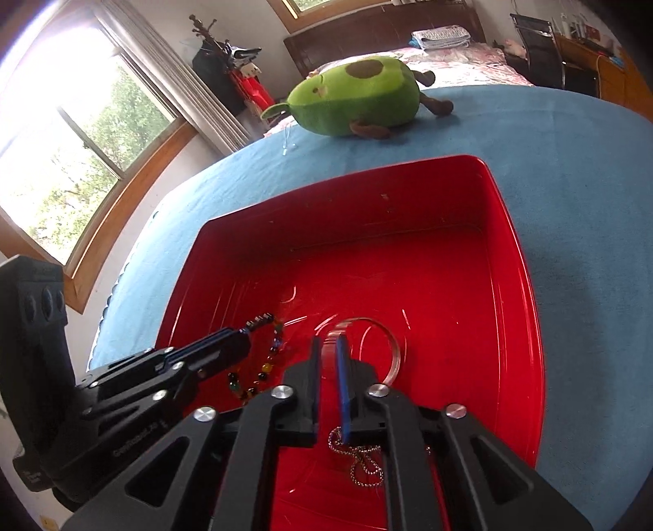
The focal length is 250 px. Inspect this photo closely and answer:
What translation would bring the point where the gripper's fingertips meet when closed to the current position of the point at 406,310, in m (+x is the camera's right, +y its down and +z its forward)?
(0.054, -0.015, 0.038)

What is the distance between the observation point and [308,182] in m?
0.294

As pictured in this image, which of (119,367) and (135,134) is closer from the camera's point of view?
(119,367)

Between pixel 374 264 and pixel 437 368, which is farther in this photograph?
pixel 374 264

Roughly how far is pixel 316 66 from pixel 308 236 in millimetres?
2506

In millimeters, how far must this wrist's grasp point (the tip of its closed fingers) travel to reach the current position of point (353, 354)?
45

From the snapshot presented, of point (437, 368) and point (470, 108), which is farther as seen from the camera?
point (470, 108)

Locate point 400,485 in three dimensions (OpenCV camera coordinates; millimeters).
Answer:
(17, 46, 41)

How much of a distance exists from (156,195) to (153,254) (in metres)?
1.151

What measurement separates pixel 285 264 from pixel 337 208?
8.4 centimetres

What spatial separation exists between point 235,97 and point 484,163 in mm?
2270

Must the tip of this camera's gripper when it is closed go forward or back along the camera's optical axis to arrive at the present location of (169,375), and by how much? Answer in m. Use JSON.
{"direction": "back", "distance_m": 0.033}

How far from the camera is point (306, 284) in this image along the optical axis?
0.715 ft

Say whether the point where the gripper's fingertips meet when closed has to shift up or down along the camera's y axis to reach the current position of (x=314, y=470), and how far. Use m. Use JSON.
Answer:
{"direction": "down", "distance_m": 0.093}

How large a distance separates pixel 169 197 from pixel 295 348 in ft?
2.342

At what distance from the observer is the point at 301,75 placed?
1.848 metres

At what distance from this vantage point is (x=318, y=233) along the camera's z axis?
0.211m

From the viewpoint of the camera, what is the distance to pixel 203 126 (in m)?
1.413

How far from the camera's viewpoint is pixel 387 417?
0.066 meters

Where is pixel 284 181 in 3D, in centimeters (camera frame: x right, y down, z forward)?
(-5.8, -13.4, 32.4)

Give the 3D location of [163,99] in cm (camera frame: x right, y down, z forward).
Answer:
(-121.6, -134.5, 121.6)

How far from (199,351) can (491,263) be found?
0.634ft

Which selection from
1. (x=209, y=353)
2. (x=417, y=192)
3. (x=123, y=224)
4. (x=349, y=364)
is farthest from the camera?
(x=123, y=224)

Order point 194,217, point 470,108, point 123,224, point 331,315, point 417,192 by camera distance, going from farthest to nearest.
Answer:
point 123,224, point 194,217, point 470,108, point 331,315, point 417,192

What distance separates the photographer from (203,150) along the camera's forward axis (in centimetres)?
153.8

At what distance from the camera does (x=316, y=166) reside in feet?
1.006

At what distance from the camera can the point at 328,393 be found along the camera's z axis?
6.34 inches
